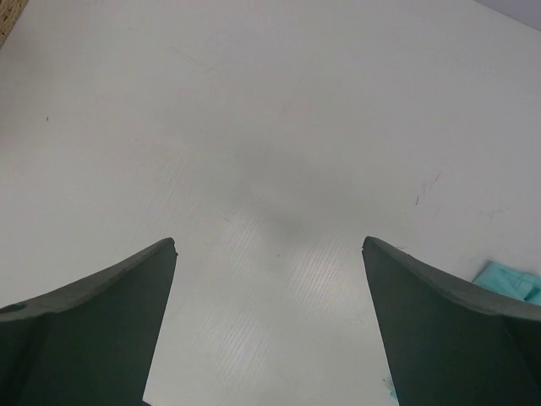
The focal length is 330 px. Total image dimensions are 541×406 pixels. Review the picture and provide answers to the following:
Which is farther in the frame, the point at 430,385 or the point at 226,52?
the point at 226,52

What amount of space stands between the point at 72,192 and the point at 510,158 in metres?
0.606

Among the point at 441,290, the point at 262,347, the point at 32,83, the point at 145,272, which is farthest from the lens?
the point at 32,83

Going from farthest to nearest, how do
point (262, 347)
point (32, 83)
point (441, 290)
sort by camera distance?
point (32, 83)
point (262, 347)
point (441, 290)

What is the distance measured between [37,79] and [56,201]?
0.596ft

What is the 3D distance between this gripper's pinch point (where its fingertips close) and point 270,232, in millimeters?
298

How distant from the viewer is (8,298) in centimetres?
45.6

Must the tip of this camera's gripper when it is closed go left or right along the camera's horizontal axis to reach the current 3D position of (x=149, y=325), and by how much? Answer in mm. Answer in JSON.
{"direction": "left", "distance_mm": 43}

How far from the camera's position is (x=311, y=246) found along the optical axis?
44.4 centimetres

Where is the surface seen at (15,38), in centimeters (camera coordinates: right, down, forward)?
(-37.4, -24.7, 47.8)

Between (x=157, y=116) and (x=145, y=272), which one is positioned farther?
(x=157, y=116)

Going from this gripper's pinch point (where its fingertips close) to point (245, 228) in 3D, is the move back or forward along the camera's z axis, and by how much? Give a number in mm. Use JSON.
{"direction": "forward", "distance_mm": 299}

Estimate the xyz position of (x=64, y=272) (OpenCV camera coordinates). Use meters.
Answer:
(-0.288, 0.091, 0.455)

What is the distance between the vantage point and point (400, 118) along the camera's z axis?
1.473ft

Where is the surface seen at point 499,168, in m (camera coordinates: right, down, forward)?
(0.307, -0.052, 0.440)

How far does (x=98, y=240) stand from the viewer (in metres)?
0.455

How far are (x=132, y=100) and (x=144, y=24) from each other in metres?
0.112

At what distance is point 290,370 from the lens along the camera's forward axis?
435 millimetres

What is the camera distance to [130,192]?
45.7cm

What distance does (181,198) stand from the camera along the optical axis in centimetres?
45.4

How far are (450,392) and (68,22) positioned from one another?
24.01 inches

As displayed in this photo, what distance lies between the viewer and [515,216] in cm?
43.6

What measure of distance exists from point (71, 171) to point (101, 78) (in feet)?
0.459

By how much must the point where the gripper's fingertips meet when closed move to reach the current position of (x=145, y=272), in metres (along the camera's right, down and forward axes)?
(-0.042, 0.005, -0.035)

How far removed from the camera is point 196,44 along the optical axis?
18.37 inches

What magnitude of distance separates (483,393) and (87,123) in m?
0.526

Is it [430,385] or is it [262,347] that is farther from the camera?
[262,347]
